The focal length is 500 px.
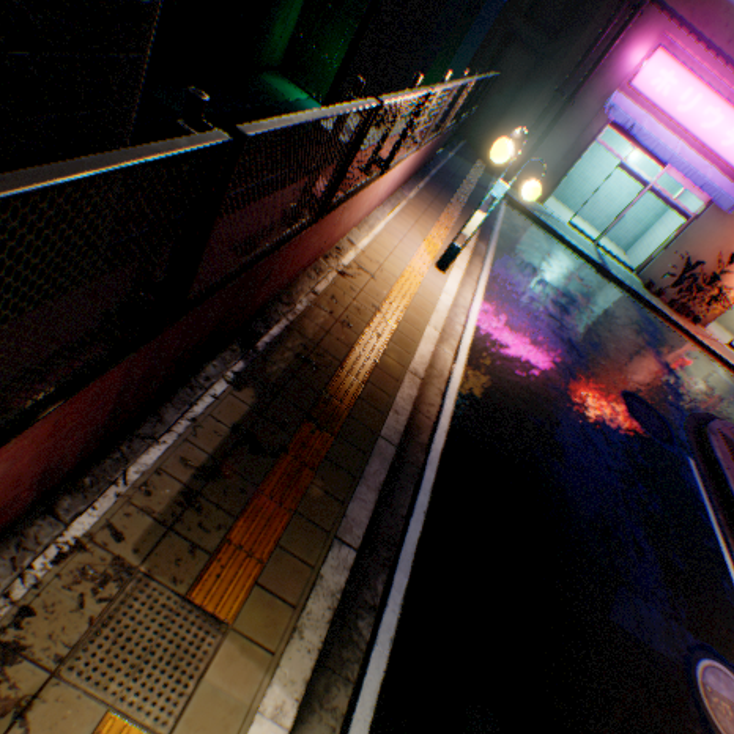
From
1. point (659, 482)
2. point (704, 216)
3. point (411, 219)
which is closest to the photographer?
point (659, 482)

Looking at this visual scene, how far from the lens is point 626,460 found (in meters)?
8.19

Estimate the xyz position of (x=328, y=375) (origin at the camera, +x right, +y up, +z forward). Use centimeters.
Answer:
(-41, -11, 530)

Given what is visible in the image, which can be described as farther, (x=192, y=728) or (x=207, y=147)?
(x=192, y=728)

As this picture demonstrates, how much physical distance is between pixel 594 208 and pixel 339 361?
62.4 feet

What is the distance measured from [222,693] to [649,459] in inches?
328

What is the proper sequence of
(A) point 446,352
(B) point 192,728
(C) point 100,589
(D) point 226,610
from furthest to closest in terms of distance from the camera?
(A) point 446,352 → (D) point 226,610 → (C) point 100,589 → (B) point 192,728

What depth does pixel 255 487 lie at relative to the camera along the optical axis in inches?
151

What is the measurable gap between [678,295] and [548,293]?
928cm

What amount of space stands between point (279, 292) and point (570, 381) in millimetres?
5992

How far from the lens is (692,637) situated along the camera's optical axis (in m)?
5.77

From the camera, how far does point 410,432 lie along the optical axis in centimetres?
568

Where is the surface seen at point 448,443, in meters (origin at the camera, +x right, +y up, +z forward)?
(0.96, -0.93, 5.94)

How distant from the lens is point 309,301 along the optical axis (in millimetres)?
6119

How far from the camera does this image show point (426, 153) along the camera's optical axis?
11.5 meters

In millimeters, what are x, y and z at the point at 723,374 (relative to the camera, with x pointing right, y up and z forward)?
(11583, -305, 16634)

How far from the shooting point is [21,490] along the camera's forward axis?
256 cm

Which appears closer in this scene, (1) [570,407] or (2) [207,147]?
(2) [207,147]

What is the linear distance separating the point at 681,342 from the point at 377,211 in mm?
12372

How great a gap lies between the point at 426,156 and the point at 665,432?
783cm

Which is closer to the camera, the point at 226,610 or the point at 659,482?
the point at 226,610

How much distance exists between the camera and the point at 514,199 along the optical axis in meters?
16.8

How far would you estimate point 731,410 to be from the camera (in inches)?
551
